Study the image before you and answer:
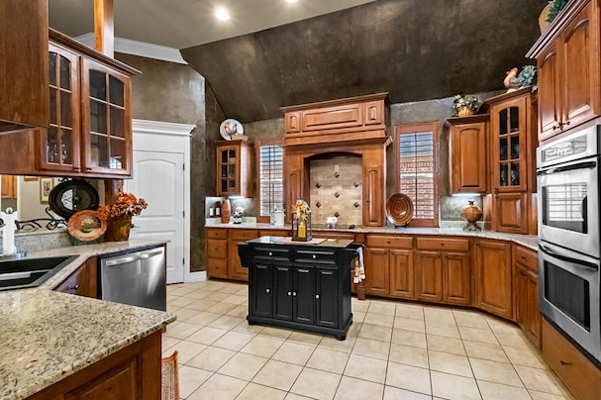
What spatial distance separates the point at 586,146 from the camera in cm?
168

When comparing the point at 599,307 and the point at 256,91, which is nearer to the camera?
the point at 599,307

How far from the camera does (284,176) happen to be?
203 inches

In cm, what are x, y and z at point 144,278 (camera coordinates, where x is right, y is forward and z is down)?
(-157, 296, 79)

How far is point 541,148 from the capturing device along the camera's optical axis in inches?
90.0

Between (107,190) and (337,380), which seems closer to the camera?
(337,380)

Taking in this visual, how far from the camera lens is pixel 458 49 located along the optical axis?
375 cm

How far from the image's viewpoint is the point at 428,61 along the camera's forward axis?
156 inches

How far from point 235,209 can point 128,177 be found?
2.39 meters

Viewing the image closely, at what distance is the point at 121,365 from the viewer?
1.02 metres

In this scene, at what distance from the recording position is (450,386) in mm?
2114

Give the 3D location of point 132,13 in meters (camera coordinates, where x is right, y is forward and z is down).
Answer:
(-2.10, 3.68, -2.33)

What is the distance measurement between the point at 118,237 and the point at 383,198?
3.32m

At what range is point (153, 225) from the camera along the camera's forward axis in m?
4.60

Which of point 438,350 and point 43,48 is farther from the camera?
point 438,350

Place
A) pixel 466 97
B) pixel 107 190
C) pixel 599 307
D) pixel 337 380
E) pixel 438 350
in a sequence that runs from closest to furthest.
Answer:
1. pixel 599 307
2. pixel 337 380
3. pixel 438 350
4. pixel 107 190
5. pixel 466 97

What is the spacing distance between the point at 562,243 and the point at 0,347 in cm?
287

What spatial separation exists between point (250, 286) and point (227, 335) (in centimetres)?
52

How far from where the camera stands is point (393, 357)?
2503mm

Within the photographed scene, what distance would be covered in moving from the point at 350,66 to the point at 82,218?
3823 millimetres

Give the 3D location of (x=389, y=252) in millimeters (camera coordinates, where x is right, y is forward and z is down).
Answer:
(1181, 3864, 702)

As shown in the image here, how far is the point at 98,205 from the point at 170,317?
104 inches

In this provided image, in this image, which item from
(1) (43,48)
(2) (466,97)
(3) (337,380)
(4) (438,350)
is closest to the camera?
(1) (43,48)
